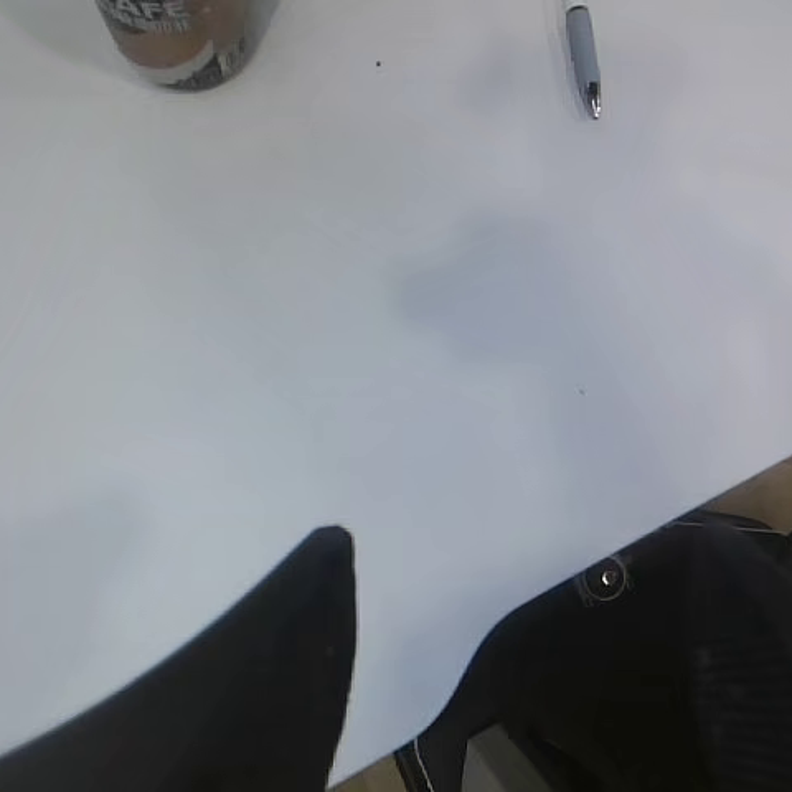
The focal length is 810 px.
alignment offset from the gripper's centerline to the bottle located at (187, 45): Left 0.132 meters / up 0.076 meters.
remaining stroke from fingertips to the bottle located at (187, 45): 0.247 meters.
